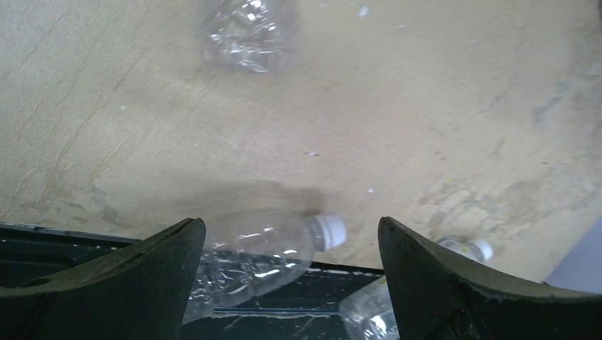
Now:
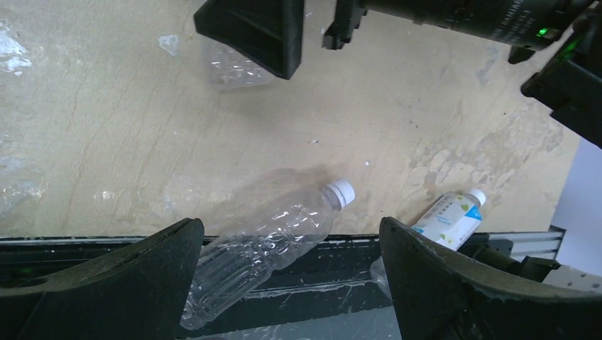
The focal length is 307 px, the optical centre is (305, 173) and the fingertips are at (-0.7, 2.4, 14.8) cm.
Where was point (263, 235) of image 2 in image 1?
[221, 251]
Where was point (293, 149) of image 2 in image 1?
[283, 157]
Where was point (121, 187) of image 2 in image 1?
[32, 165]
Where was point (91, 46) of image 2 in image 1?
out of view
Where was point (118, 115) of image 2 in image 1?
[35, 66]
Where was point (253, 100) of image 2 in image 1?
[243, 86]
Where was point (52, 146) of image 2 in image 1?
out of view
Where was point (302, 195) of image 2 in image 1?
[280, 215]
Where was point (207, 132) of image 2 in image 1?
[171, 115]
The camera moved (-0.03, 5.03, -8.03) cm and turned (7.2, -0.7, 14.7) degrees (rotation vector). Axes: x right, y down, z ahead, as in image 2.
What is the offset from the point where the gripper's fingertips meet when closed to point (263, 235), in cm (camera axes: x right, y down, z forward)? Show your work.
In image 1: (221, 251)
Lens distortion: small
Without the rotation = (221, 251) rotated by (-7.2, 0.7, -14.7) degrees = (250, 312)
Parallax in y = 312 - 235 = 77 px
Pixels from centre = 312 - 173 = 139 px
Depth = (focal length * move down - pixels from centre * move ahead) / parallax = (307 * 5.03 - 139 * (-8.03)) / 77 = (1544.21 - (-1116.17)) / 77 = 2660.38 / 77 = 34.6 cm
Right of the camera = (x - centre x) * depth / focal length = (263 - 305) * 34.6 / 307 = -4.7 cm
Down from the camera = (y - centre y) * depth / focal length = (235 - 173) * 34.6 / 307 = 7.0 cm
Offset = (right, down, depth) - fingertips = (-4.7, 7.0, 34.6) - (-0.7, 2.4, 14.8) = (-4.0, 4.6, 19.8) cm
Between the fingers? no
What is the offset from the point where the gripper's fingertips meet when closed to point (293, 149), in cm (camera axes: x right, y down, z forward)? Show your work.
In image 1: (283, 157)
Lens distortion: small
Without the rotation = (283, 157) rotated by (-7.2, 0.7, -14.7) degrees = (288, 201)
Parallax in y = 201 - 149 = 52 px
Pixels from centre = 201 - 173 = 28 px
Depth = (focal length * move down - pixels from centre * move ahead) / parallax = (307 * 5.03 - 28 * (-8.03)) / 52 = (1544.21 - (-224.84)) / 52 = 1769.05 / 52 = 34.0 cm
Right of the camera = (x - centre x) * depth / focal length = (293 - 305) * 34.0 / 307 = -1.3 cm
Down from the camera = (y - centre y) * depth / focal length = (149 - 173) * 34.0 / 307 = -2.7 cm
Offset = (right, down, depth) - fingertips = (-1.3, -2.7, 34.0) - (-0.7, 2.4, 14.8) = (-0.6, -5.1, 19.2) cm
Between the fingers? no
